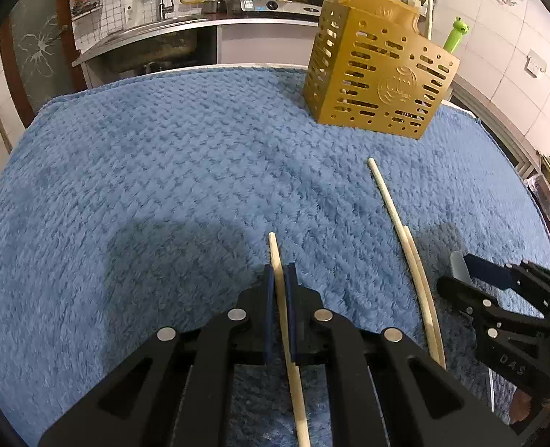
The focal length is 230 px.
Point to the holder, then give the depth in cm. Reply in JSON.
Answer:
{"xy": [377, 82], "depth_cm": 17.4}

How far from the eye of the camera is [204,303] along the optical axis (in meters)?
0.117

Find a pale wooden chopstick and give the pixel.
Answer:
(283, 312)

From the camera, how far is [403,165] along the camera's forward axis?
202mm

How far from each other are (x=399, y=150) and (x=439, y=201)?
0.073 m

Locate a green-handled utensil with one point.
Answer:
[456,34]

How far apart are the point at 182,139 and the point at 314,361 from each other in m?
0.195

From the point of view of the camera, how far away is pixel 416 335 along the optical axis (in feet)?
0.378

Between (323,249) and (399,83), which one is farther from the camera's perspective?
(399,83)

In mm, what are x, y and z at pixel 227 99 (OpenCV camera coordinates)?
(-54, -140, 224)

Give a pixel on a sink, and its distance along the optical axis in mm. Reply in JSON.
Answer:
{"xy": [151, 45], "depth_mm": 604}

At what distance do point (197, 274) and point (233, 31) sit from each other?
39.97 inches

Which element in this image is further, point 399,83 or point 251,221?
point 399,83

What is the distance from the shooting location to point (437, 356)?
10.2 centimetres

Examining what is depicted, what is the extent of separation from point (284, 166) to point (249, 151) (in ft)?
0.109

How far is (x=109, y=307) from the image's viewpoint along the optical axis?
0.343ft

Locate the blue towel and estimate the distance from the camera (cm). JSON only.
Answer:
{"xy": [169, 184], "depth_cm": 15.6}

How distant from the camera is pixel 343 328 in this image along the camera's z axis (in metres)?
0.072

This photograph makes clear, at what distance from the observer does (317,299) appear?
93mm

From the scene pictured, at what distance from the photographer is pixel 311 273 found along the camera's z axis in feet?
0.438

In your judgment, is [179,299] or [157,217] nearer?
[179,299]

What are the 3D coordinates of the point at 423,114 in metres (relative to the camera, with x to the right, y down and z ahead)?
(0.179, -0.130, 0.206)
